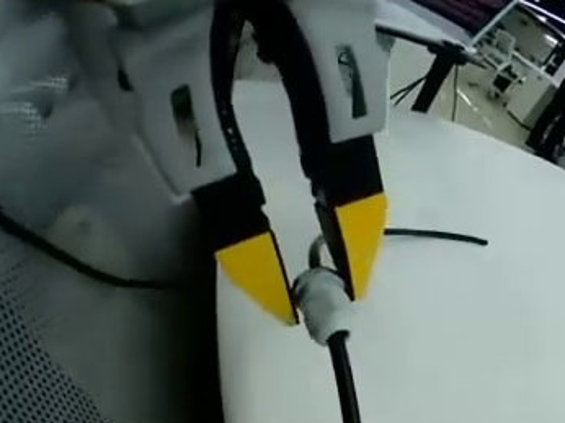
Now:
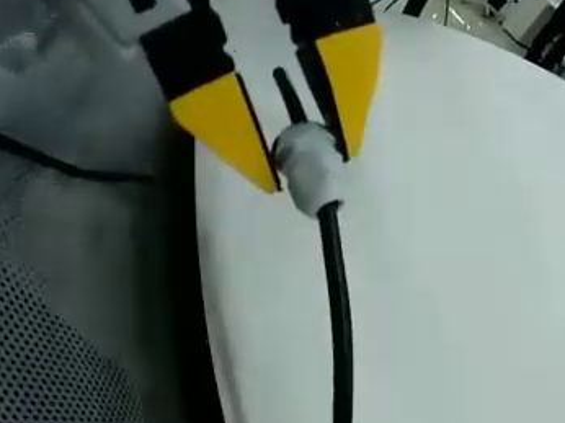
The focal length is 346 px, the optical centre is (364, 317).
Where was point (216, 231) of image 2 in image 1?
[235, 335]
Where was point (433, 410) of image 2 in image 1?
out of view
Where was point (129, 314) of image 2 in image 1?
[152, 403]
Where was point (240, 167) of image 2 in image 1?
[266, 304]
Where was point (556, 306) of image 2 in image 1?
[547, 404]
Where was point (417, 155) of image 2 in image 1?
[421, 265]
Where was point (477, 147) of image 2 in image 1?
[478, 253]
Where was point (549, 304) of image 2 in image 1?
[541, 403]
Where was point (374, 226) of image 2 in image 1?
[379, 337]
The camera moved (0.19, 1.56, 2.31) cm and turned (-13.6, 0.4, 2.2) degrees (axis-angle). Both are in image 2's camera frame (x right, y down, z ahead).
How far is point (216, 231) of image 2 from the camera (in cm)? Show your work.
In image 1: (235, 335)
Lens distortion: too large to triangulate
Depth ≈ 18.8 cm
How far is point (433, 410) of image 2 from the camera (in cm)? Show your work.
In image 1: out of view, so can't triangulate
Depth ≈ 20.3 cm
